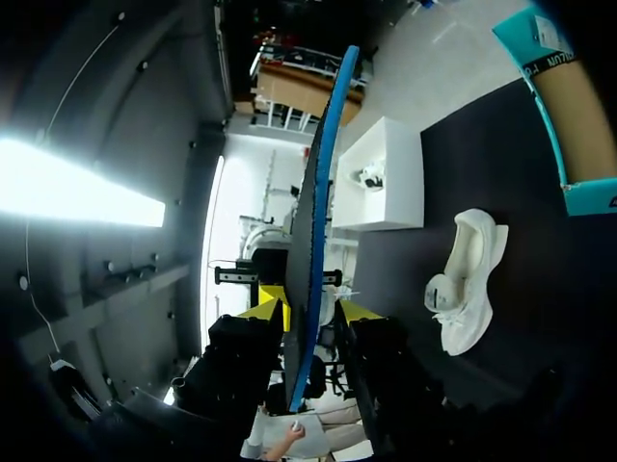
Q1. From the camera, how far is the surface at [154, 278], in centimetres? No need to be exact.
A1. 270 centimetres

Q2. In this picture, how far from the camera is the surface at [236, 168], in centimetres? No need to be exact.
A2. 459 centimetres

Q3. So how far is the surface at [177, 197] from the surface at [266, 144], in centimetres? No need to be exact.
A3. 251 centimetres

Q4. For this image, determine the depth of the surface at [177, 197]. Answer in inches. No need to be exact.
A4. 158 inches

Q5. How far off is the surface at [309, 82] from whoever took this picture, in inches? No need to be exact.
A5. 104 inches

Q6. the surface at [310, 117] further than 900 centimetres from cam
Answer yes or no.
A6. no

